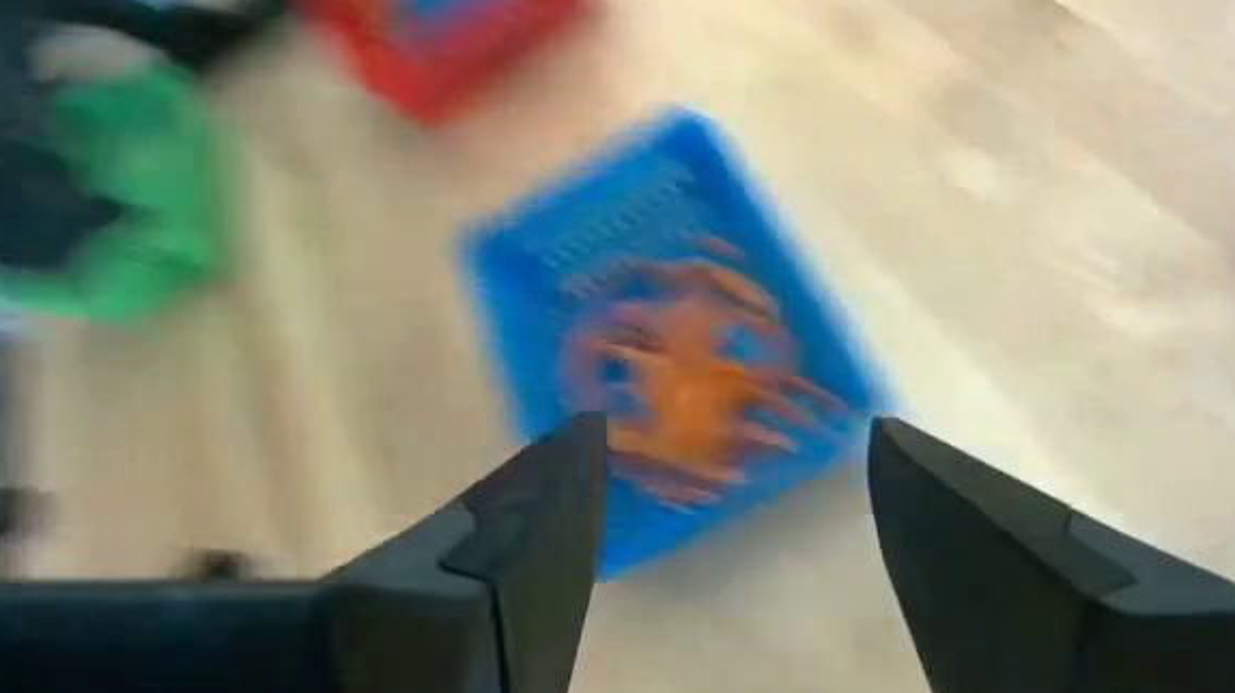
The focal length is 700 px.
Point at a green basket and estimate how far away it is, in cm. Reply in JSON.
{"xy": [143, 147], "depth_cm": 45.3}
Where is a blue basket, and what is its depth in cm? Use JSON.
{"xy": [659, 194], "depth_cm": 30.6}
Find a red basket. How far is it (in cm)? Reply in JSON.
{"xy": [424, 65], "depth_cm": 38.0}
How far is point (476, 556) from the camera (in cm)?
6.2
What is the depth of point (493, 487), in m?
0.076
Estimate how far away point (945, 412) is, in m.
0.261
